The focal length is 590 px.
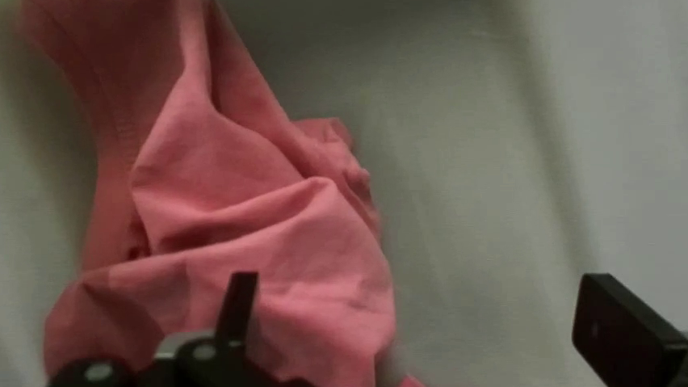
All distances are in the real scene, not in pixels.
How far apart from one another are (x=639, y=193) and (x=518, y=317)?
3.52 inches

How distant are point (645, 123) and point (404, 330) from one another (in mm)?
141

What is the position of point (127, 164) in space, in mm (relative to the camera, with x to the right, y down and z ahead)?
(-91, -12, 245)

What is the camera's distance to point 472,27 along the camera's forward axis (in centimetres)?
26.7

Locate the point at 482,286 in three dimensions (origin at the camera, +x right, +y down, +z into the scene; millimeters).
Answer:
(67, 45, 292)

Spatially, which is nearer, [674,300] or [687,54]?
[687,54]

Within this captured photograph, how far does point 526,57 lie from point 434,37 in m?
0.042

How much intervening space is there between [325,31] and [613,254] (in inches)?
6.37

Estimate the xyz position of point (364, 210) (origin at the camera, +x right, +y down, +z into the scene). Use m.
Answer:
(0.008, 0.007, 0.251)

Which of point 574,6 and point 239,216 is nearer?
point 239,216

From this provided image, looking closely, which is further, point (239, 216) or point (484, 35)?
point (484, 35)

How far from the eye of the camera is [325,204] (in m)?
0.211

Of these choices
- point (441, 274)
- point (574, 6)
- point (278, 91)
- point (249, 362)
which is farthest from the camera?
point (441, 274)

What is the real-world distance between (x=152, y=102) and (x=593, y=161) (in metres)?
0.190

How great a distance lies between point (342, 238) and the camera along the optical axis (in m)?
0.213

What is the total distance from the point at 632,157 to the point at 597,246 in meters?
0.056

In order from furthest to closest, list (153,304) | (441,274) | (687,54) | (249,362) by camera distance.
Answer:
(441,274) > (153,304) > (687,54) > (249,362)

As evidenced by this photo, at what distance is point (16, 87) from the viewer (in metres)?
0.245

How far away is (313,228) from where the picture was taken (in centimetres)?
20.6

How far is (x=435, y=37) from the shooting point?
267mm

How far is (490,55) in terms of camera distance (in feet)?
0.887

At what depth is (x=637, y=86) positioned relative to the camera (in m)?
0.217

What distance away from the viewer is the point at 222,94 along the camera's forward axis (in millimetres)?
237
